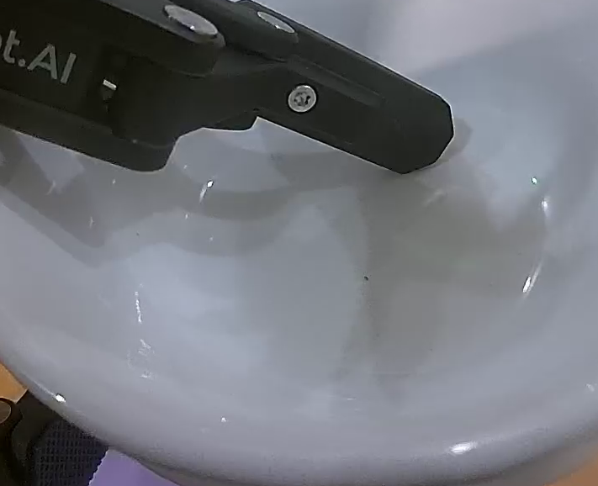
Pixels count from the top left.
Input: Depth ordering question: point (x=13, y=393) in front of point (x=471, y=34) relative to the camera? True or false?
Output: False.
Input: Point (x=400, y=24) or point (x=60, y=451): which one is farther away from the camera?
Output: point (x=400, y=24)
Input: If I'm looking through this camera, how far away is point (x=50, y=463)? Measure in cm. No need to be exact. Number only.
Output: 7
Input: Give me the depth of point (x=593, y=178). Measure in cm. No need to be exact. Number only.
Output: 10
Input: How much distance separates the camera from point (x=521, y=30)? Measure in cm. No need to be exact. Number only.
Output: 12
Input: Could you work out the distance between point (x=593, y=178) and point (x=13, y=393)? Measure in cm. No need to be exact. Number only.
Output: 26
